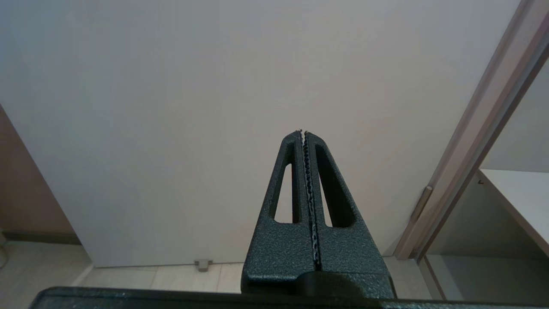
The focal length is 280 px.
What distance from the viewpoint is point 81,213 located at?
678 mm

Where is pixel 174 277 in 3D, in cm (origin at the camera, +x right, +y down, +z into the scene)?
(-28.5, 35.2, 80.0)

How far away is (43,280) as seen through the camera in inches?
30.78

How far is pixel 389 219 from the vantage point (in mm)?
742

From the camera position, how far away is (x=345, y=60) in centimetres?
48.2

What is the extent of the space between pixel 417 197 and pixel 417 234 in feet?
0.449

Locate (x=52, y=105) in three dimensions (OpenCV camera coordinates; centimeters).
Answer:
(-40.7, -9.4, 50.9)

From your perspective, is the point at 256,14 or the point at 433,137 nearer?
the point at 256,14

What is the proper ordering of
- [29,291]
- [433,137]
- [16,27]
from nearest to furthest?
1. [16,27]
2. [433,137]
3. [29,291]

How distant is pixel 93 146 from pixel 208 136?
239mm

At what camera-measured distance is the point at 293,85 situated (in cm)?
50.6

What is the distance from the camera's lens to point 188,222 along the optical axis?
71.3 cm

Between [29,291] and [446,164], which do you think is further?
[29,291]

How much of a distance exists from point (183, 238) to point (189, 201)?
0.474 feet

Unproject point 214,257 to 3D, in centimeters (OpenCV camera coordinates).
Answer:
(-17.0, 30.0, 81.2)

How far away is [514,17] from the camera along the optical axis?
1.459ft

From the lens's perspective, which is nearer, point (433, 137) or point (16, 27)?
point (16, 27)

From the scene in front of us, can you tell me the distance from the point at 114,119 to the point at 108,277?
0.526 metres

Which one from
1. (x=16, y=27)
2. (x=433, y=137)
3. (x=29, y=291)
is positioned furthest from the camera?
(x=29, y=291)

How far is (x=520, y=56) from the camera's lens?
18.32 inches

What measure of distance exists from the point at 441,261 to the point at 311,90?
0.662 metres

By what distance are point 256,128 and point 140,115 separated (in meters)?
0.224

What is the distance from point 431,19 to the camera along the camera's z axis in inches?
17.53
